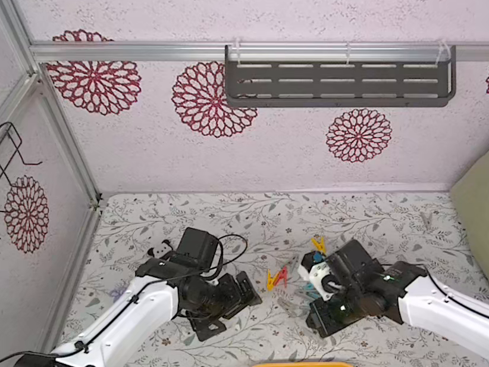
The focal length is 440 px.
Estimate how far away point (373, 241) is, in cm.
114.1
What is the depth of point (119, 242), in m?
1.143
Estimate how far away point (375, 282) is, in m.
0.636
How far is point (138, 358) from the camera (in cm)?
93.7
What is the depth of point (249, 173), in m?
1.243
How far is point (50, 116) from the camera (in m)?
1.042
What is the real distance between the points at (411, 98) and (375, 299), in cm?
52.8
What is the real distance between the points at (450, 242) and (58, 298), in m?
0.992
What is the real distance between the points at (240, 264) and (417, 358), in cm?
45.9
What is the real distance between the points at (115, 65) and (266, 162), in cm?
43.8
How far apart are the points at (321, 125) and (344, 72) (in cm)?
18.9
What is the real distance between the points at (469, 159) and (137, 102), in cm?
87.1
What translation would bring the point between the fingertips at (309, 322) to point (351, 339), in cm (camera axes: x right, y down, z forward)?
10.0, 5.8, 10.4
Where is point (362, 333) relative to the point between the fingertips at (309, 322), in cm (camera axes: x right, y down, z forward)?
12.4, 4.6, 11.0
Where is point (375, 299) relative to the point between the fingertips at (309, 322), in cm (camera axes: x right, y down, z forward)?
8.0, -7.6, -23.4
